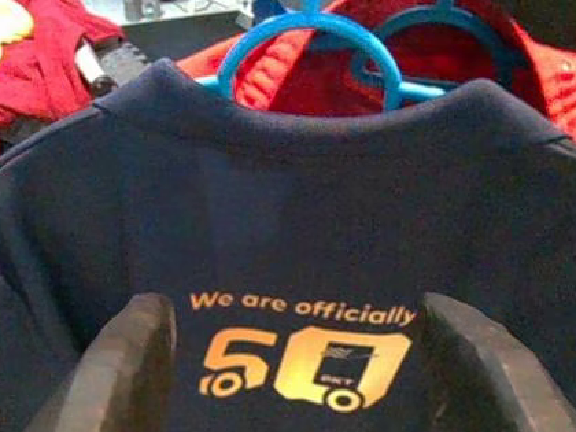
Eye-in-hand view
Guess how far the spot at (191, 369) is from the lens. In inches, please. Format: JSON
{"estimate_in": 11.7}

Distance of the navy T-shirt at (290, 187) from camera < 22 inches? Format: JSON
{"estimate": true}

